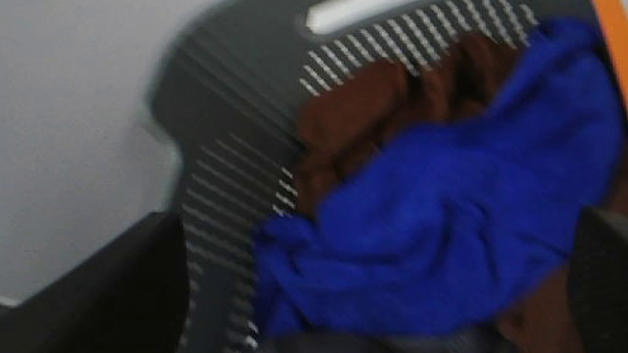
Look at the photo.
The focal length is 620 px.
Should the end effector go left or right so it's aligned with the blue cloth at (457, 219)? right
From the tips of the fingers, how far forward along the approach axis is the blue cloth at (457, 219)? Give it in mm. 226 mm
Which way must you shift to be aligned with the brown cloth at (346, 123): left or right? left
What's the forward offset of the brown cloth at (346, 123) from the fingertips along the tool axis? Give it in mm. 296 mm
